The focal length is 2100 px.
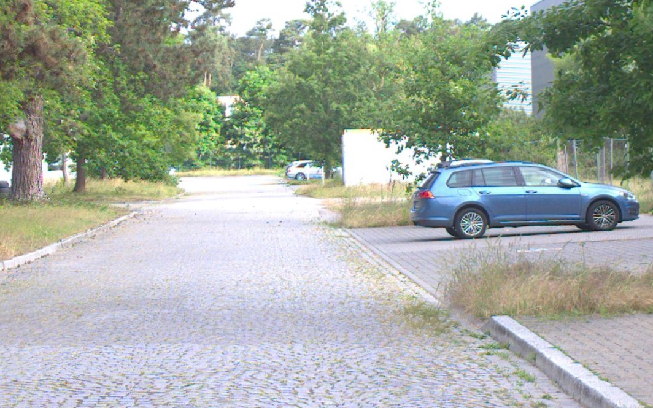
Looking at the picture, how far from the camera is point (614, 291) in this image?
19.1 meters

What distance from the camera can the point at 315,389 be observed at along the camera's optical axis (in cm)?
1425

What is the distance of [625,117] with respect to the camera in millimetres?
20535

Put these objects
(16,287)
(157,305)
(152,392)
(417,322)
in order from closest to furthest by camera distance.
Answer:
(152,392), (417,322), (157,305), (16,287)

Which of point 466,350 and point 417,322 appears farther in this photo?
point 417,322

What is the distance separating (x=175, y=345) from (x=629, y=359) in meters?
4.16

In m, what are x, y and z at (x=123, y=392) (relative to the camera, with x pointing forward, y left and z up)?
(13.84, 1.34, -1.24)

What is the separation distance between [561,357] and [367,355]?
6.09 ft

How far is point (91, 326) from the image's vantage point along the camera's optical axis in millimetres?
19866

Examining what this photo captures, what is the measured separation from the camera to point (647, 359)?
15129 mm

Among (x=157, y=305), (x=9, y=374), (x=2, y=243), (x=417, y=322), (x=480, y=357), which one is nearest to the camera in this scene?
(x=9, y=374)

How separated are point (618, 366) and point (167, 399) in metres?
3.31

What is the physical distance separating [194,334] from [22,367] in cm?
297

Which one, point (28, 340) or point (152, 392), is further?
point (28, 340)

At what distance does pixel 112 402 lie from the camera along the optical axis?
529 inches

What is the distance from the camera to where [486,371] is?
1552cm

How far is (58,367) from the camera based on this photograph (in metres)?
15.7

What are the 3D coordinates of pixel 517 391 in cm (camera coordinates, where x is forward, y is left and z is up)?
(1439, -130, -127)

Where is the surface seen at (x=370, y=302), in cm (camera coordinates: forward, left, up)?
(2353, -49, -110)

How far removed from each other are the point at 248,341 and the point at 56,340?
1732 mm

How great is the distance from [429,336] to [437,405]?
17.1ft

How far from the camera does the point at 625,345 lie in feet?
52.8
